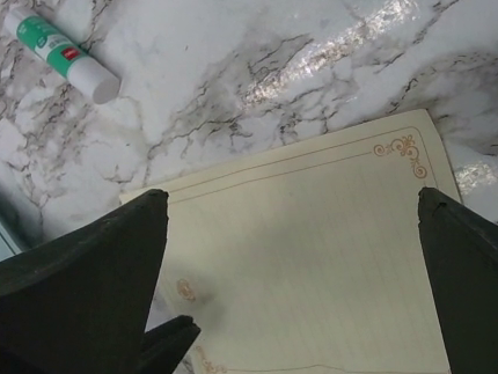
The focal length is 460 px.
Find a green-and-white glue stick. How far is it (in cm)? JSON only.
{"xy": [37, 35], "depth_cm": 26.9}
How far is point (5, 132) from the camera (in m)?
0.345
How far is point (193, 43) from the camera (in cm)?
24.0
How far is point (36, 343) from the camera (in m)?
0.077
